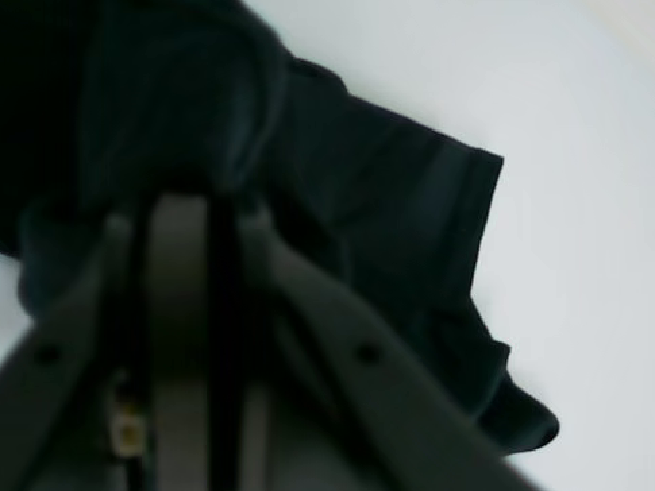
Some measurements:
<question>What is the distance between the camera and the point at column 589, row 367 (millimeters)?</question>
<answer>459mm</answer>
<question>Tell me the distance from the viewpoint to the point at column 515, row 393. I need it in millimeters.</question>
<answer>416mm</answer>
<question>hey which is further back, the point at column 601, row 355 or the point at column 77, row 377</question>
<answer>the point at column 601, row 355</answer>
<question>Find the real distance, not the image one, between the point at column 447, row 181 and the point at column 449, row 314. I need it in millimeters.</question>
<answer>73mm</answer>
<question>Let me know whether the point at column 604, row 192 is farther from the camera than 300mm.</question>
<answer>yes</answer>
